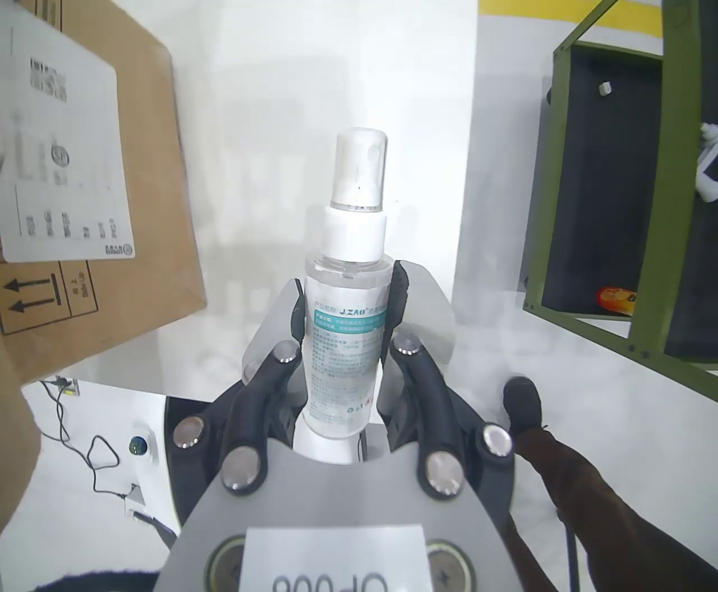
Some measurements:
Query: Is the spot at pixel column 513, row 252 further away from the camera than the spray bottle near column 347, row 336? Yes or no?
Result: yes
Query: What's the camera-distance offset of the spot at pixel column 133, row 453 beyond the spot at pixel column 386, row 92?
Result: 390 mm
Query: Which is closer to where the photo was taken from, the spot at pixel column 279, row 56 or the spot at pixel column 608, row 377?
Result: the spot at pixel column 279, row 56
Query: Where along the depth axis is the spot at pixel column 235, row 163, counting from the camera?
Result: 234 mm
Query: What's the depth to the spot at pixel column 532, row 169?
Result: 746 mm
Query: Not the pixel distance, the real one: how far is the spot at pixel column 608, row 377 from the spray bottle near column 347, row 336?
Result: 1126 mm
